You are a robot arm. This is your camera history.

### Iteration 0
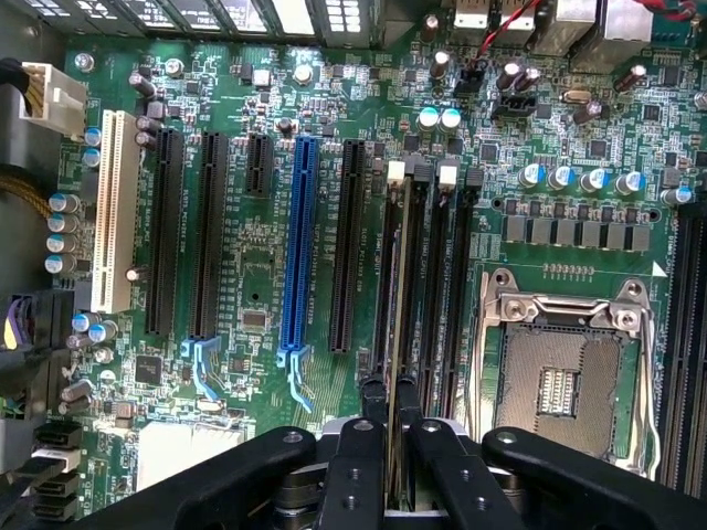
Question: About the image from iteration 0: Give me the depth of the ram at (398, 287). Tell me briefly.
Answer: Somewhere near 18.6 centimetres.


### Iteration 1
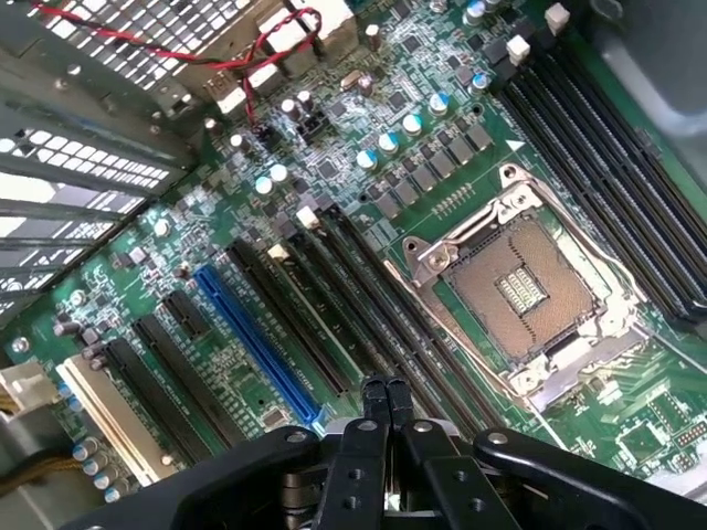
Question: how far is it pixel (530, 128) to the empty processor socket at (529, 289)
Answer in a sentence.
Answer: They're about 7.4 centimetres apart.

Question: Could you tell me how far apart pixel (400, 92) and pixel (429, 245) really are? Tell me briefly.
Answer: Close to 7.4 centimetres.

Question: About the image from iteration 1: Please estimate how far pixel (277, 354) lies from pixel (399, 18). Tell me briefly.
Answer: Estimated: 17.2 centimetres.

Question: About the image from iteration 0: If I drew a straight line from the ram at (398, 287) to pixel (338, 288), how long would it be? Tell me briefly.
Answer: Around 2.5 centimetres.

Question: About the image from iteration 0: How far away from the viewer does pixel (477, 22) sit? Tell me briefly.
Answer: Estimated at 17.2 centimetres.

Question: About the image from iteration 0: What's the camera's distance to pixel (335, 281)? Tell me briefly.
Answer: 18.6 centimetres, roughly.

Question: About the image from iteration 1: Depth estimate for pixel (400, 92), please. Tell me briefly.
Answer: 20.5 centimetres, roughly.

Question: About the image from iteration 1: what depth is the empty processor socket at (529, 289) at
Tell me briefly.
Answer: Roughly 20.5 centimetres.

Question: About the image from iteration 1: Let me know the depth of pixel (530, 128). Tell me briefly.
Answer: Roughly 19.6 centimetres.

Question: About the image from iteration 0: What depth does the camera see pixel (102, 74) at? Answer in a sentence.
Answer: Its depth is about 19.6 centimetres.

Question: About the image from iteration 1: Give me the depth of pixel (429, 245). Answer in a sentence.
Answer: It's roughly 20.7 centimetres from the lens.

